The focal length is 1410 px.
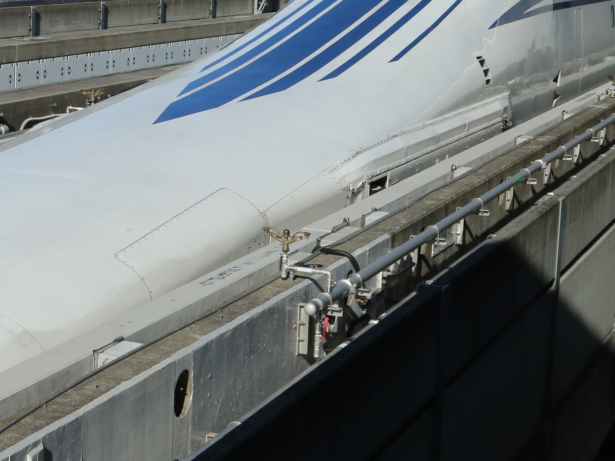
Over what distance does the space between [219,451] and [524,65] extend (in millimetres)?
10616

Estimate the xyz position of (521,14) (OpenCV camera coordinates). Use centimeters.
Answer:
(252, -258, 1698)

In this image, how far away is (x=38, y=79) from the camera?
911 inches

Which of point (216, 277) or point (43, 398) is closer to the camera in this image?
point (43, 398)

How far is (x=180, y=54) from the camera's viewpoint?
95.0ft

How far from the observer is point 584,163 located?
16.8 m

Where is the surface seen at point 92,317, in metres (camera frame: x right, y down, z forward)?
(-1.38, 0.57, 9.07)

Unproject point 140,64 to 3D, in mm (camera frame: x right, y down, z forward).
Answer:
(-3156, -3135, 26445)

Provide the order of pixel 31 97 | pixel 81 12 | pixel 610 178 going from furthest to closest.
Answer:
pixel 81 12, pixel 31 97, pixel 610 178

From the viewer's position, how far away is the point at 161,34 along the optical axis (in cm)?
2777

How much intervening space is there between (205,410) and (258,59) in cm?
645

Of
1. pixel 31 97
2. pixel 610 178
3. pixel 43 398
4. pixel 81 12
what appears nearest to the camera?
pixel 43 398

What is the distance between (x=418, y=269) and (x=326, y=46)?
4.13 metres

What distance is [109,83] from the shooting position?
2229cm

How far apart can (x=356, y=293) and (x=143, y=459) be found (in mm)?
2630

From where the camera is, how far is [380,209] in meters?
11.7

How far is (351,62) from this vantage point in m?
14.5

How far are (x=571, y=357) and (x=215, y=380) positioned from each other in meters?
8.60

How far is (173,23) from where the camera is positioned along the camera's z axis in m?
33.2

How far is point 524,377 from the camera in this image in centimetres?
1432

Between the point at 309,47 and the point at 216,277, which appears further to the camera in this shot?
the point at 309,47

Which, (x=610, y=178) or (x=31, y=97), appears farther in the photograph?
(x=31, y=97)

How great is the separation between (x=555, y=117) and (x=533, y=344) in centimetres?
386
